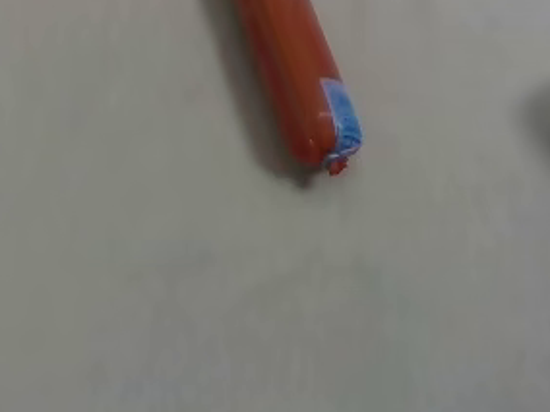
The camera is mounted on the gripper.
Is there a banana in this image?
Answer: No.
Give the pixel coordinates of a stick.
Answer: (281,8)
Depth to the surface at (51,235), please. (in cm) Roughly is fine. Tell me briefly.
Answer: The surface at (51,235) sits about 42cm away.
